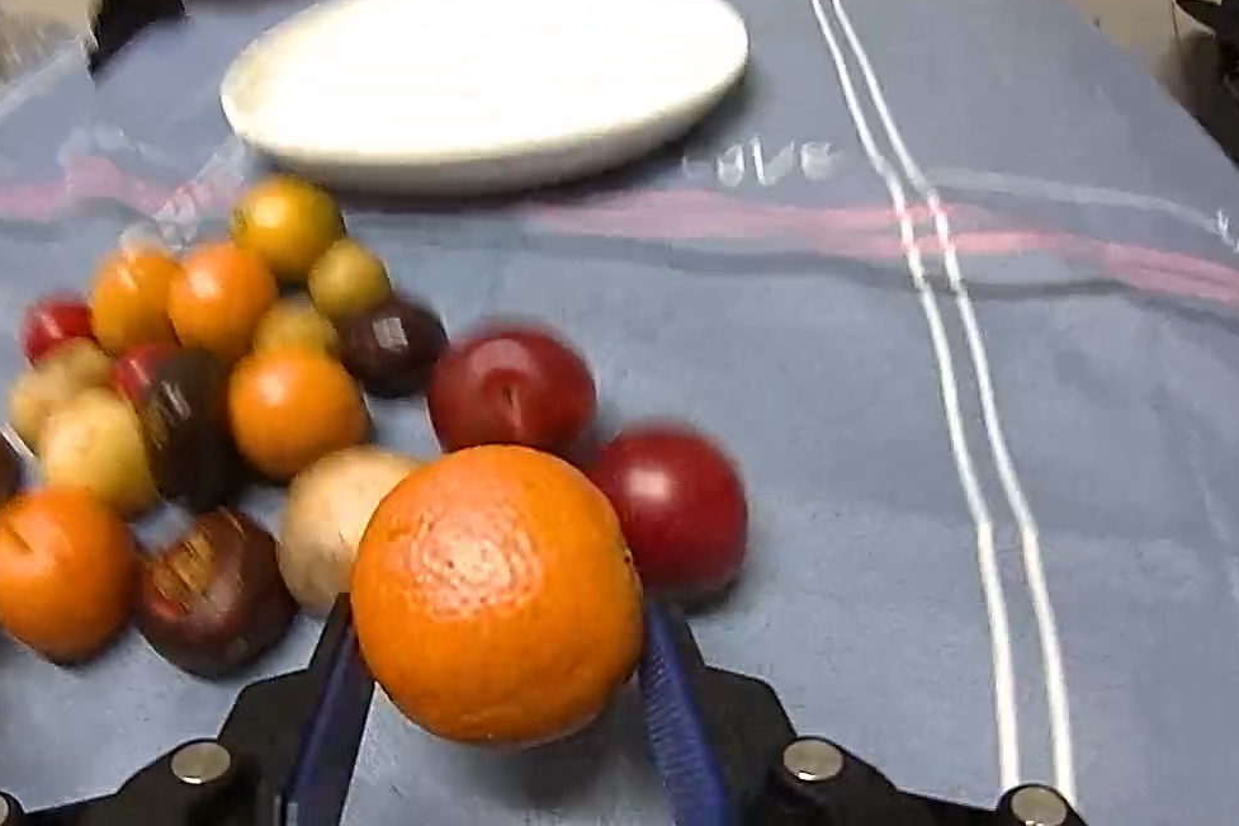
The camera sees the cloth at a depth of 14.2 cm.
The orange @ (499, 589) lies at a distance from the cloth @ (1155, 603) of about 17.2 cm.
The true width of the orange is 4.0 cm.
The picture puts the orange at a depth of 9.7 cm.
